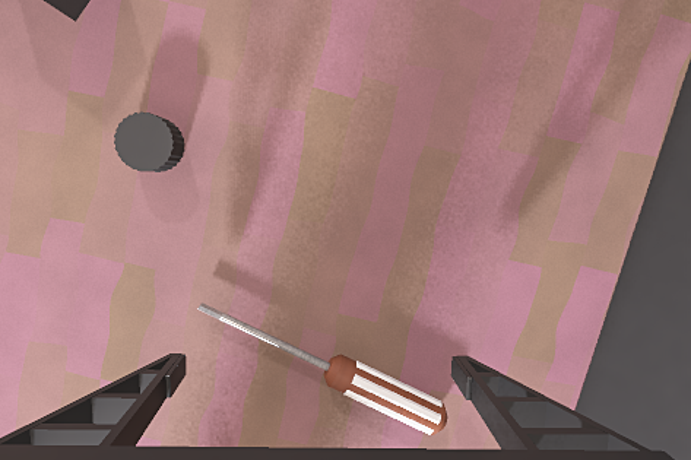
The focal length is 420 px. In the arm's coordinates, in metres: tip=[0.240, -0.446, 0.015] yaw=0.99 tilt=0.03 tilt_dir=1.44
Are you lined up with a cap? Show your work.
Cap: pixel (149, 142)
Going straight down, the gripper lands at: (317, 338)
Error right in the picture ≈ -0.065 m
Error up in the picture ≈ 0.084 m
Picture right, in the arm's axes = (cos(yaw), sin(yaw)) = (cos(0.99), sin(0.99)) = (0.549, 0.836)
Picture up, in the arm's axes = (-sin(yaw), cos(yaw)) = (-0.836, 0.549)
Move = error right × picture right + error up × picture up = -0.065 × (0.549, 0.836) + 0.084 × (-0.836, 0.549) = (-0.106, -0.008) m
Goal = tip + move = (0.240, -0.446) + (-0.106, -0.008) = (0.134, -0.454) m
Length of the move = √((-0.106)² + (-0.008)²) = 0.106 m
Lined up (within 0.02 m)? 0.106 ≥ 0.02, so no
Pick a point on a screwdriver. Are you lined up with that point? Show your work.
Screwdriver: pixel (360, 381)
Going straight down, the gripper lands at: (317, 338)
Error right in the picture ≈ 0.017 m
Error up in the picture ≈ -0.013 m
Picture right, in the arm's axes = (cos(yaw), sin(yaw)) = (cos(0.99), sin(0.99)) = (0.549, 0.836)
Picture up, in the arm's axes = (-sin(yaw), cos(yaw)) = (-0.836, 0.549)
Move = error right × picture right + error up × picture up = 0.017 × (0.549, 0.836) + (-0.013) × (-0.836, 0.549) = (0.020, 0.007) m
Goal = tip + move = (0.240, -0.446) + (0.020, 0.007) = (0.260, -0.439) m
Length of the move = √(0.020² + 0.007²) = 0.021 m
Lined up (within 0.02 m)? 0.021 ≥ 0.02, so no
